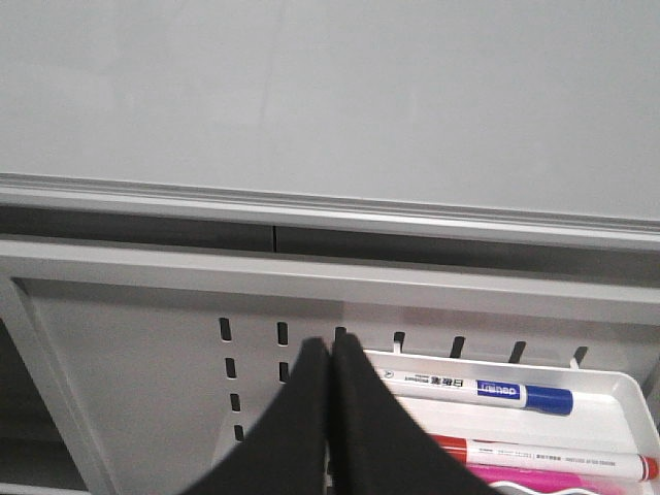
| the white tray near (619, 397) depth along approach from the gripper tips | 17.9 centimetres. |
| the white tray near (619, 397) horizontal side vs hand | Right. |
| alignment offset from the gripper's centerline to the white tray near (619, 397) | Right: 19.2 centimetres, then down: 14.8 centimetres. |
